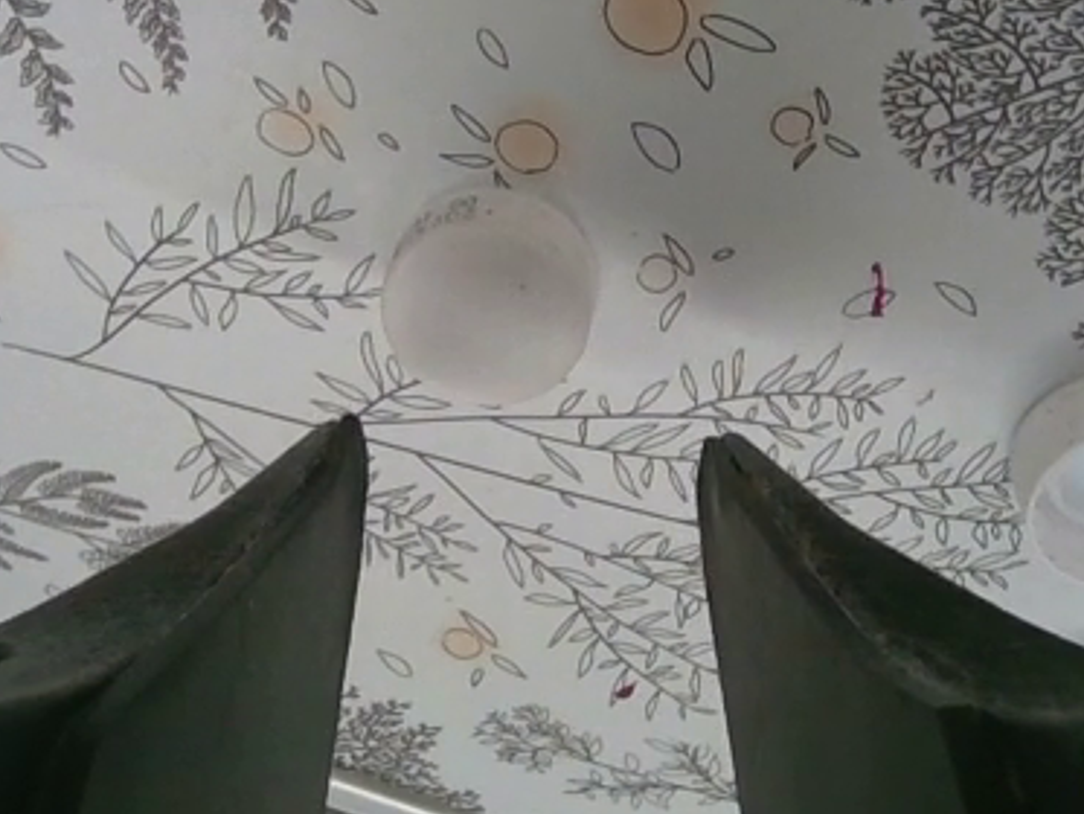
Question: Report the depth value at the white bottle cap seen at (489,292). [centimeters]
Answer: 15.5 centimeters

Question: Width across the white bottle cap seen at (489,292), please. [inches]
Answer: 1.1 inches

